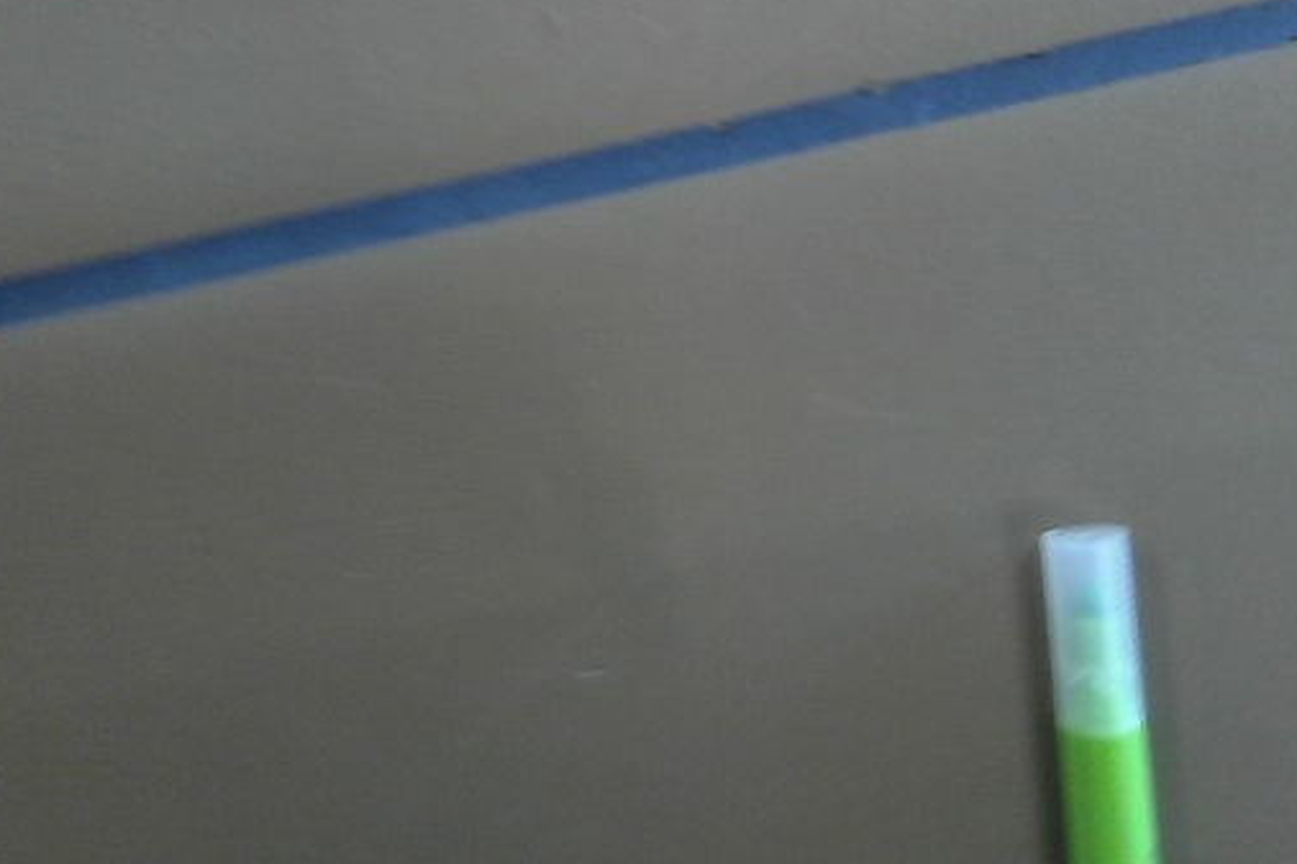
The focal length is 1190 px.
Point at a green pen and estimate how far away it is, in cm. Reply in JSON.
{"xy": [1113, 847], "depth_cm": 23.2}
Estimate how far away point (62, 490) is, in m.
0.24
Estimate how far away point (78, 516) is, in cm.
23.8
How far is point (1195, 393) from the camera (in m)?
0.24
